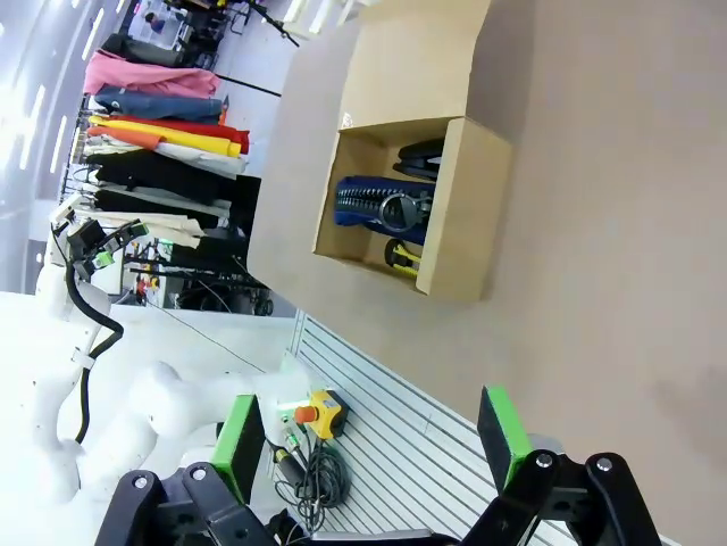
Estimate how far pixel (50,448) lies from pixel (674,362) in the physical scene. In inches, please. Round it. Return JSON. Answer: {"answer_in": 41}
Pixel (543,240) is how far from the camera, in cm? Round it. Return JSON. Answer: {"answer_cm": 39}
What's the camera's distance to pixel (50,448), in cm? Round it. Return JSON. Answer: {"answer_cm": 64}
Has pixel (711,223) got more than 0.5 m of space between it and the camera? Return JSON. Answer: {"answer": false}
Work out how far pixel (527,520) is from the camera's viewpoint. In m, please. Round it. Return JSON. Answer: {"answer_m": 0.09}
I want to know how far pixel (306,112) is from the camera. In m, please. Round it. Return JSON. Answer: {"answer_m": 0.84}
